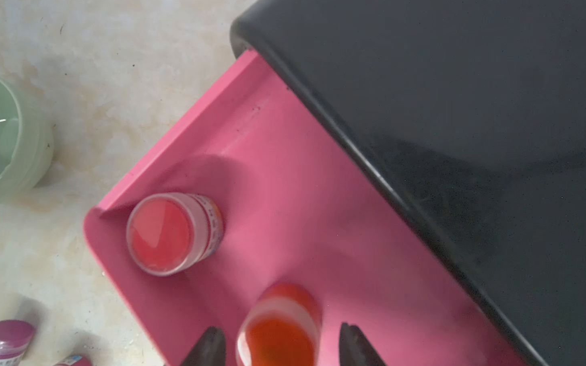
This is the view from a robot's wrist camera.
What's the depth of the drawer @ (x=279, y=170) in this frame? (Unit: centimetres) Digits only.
15

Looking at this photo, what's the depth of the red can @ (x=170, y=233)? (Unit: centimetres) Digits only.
11

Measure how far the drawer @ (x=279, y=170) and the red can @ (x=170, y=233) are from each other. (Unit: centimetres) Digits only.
6

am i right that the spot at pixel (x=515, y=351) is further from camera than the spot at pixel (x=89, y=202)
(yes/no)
No.

